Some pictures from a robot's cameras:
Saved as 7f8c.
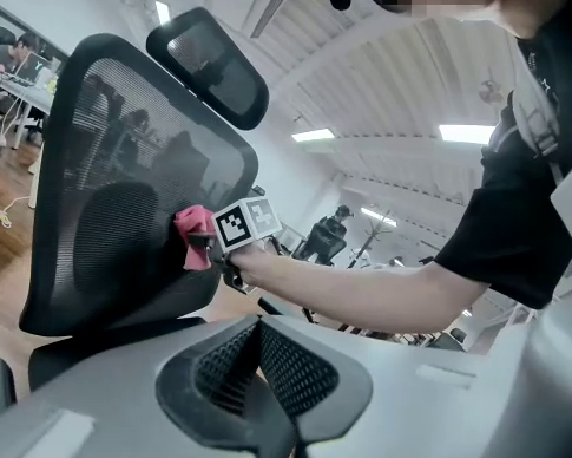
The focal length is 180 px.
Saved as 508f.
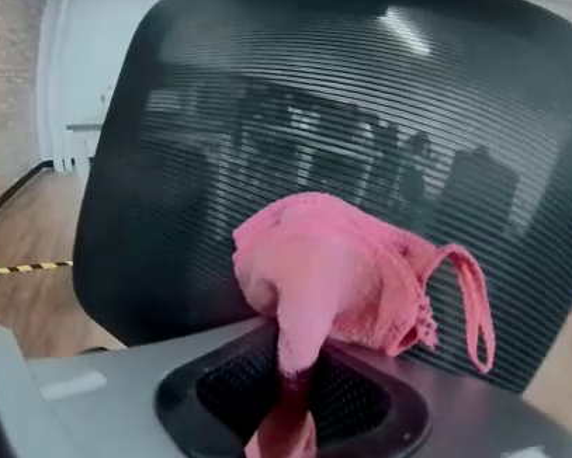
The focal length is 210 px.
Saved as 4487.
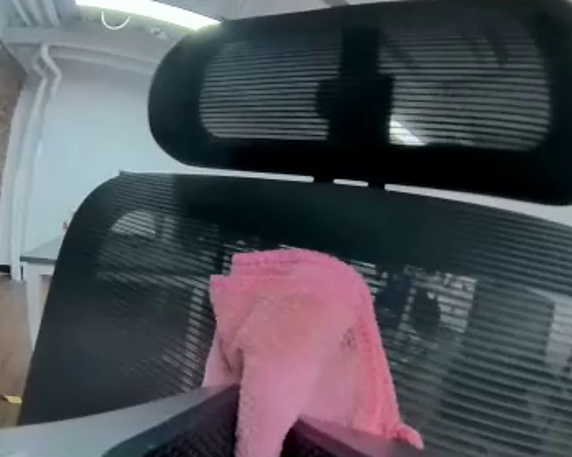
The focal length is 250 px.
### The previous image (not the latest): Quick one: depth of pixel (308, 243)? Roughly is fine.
8 cm

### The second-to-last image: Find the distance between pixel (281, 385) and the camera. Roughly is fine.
9 cm

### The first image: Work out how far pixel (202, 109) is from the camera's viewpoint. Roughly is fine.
31 cm

